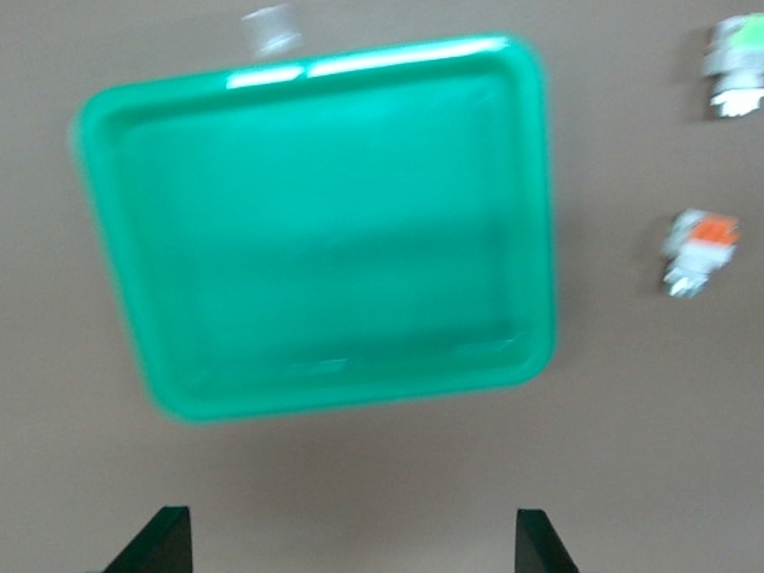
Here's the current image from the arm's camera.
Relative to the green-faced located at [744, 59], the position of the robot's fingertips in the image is lower.
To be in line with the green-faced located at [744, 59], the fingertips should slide 26 centimetres to the right.
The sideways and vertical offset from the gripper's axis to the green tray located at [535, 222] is 12 centimetres to the right and 11 centimetres up.
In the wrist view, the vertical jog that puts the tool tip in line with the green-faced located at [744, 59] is 22 centimetres up.
